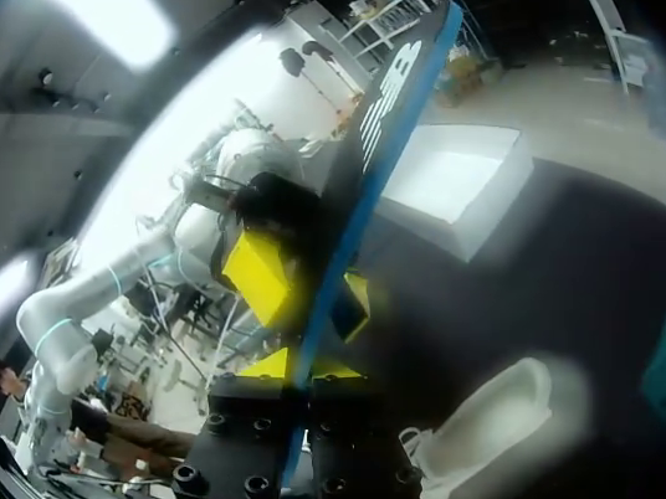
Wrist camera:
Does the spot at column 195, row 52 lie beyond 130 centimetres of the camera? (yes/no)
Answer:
Yes
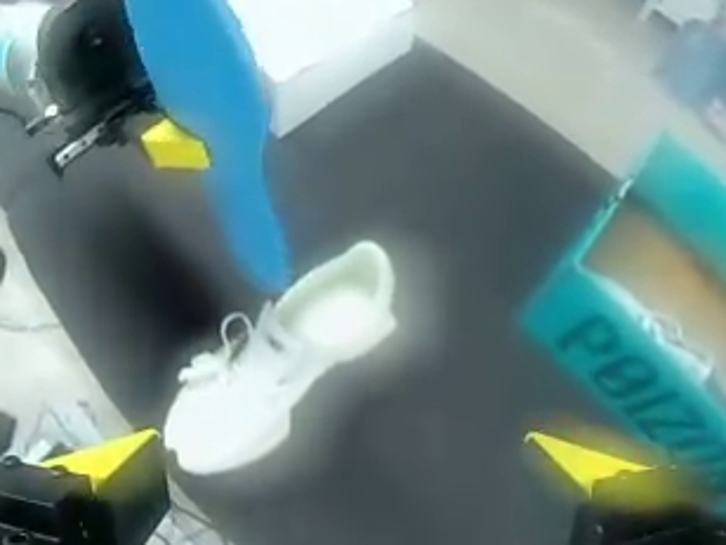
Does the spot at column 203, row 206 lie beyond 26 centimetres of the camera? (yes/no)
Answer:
Yes
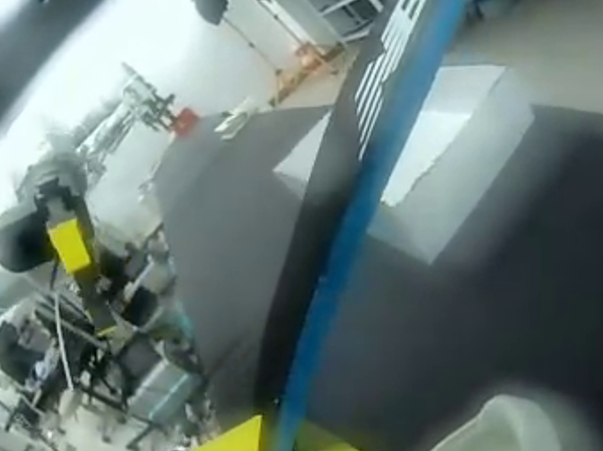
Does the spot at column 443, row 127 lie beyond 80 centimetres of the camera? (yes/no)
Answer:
No
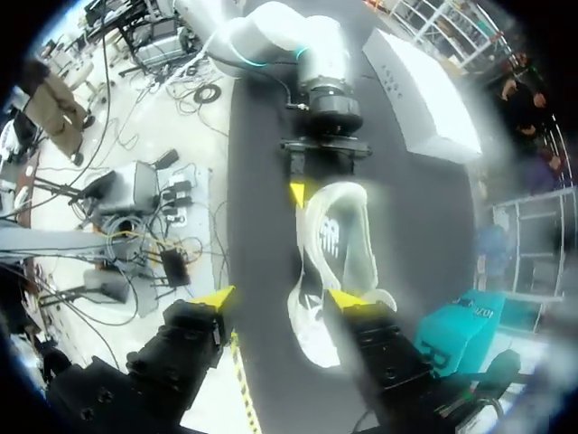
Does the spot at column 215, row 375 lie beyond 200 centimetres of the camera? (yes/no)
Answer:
No
